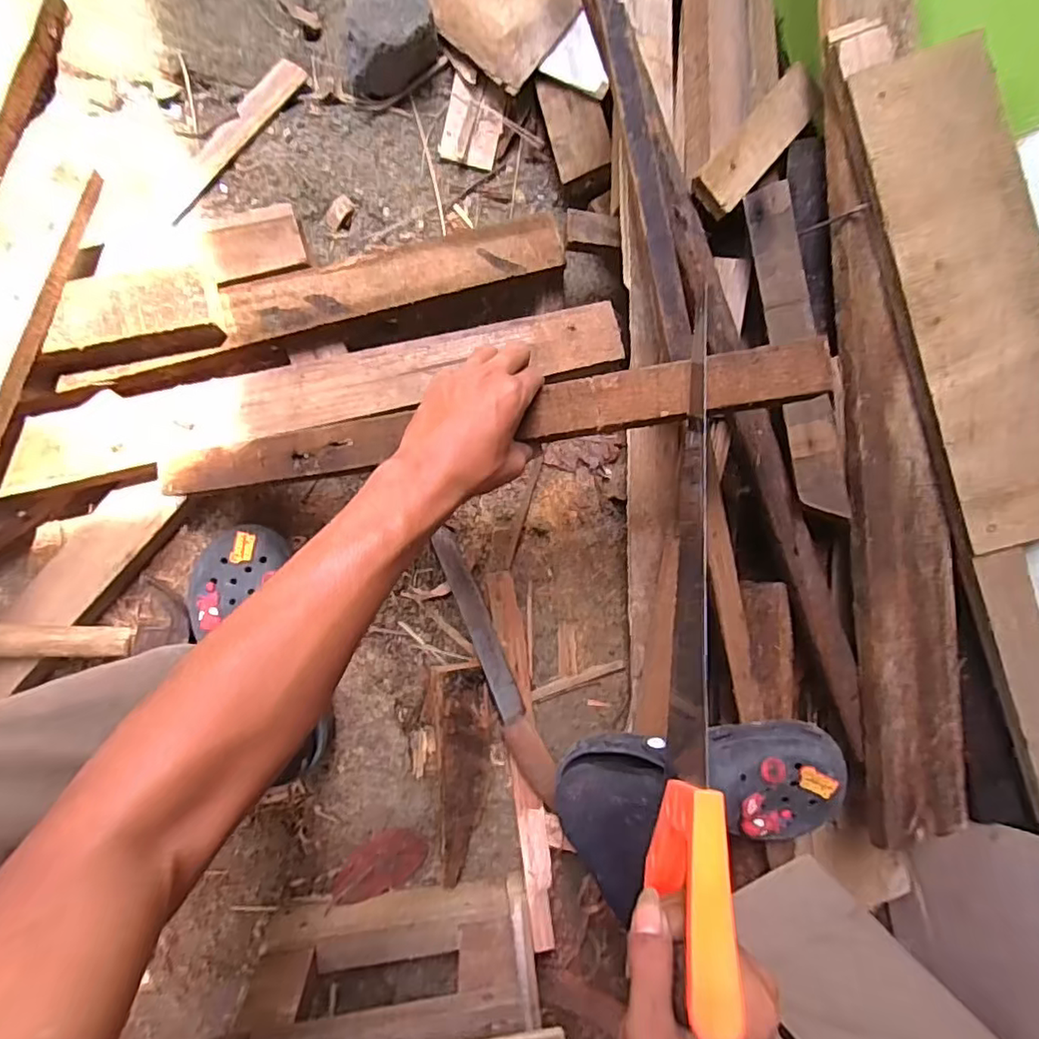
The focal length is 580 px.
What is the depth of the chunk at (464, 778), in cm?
63.4
